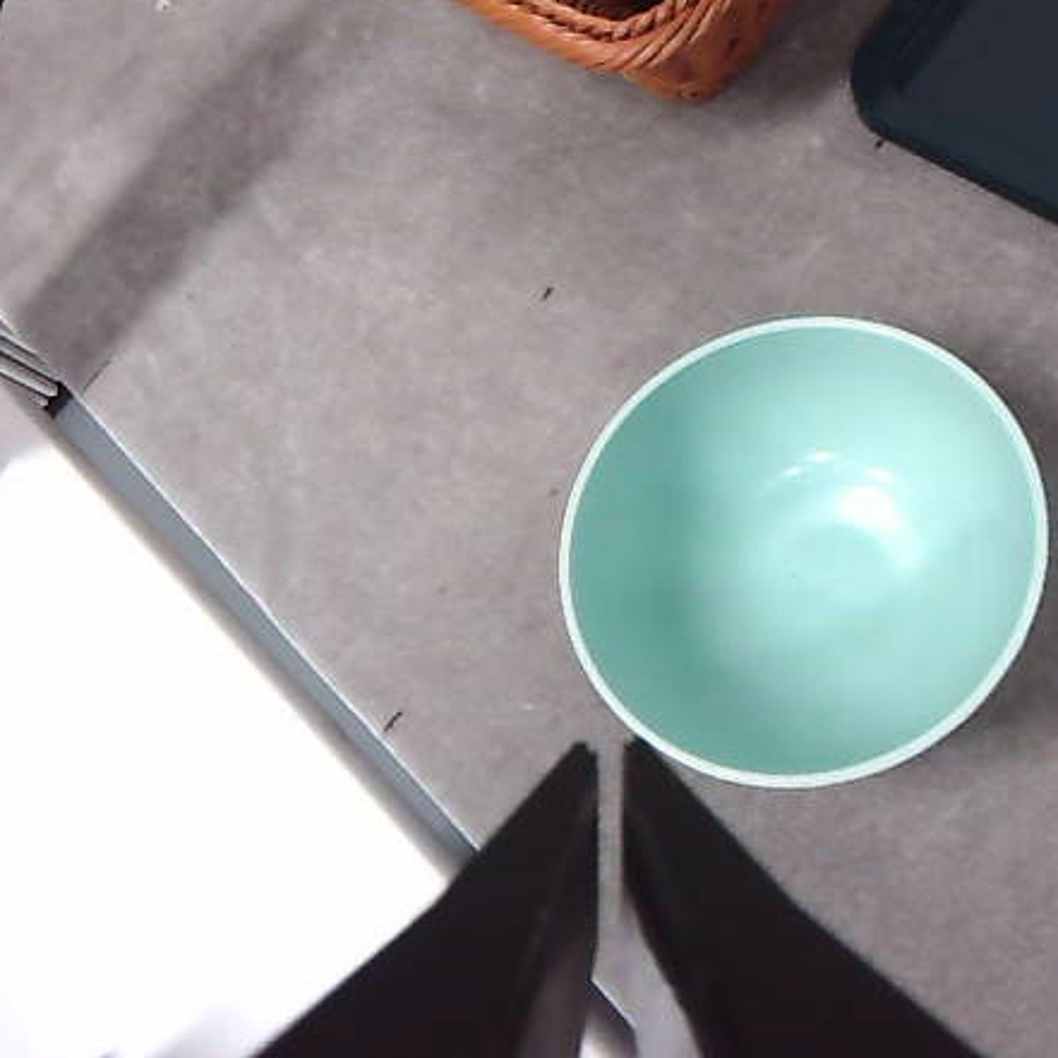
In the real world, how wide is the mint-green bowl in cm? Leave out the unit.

12.1

